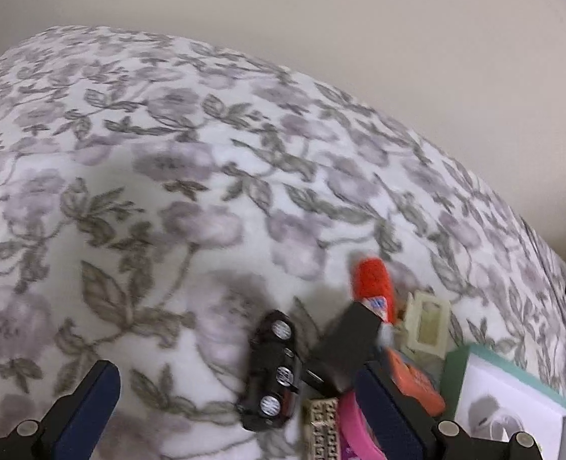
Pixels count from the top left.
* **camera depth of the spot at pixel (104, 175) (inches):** 9.1
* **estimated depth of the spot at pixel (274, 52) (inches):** 17.3
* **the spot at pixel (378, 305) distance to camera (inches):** 8.4
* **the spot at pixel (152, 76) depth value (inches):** 13.7
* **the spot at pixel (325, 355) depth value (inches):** 6.3
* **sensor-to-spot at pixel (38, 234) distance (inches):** 7.4
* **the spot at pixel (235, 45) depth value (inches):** 17.6
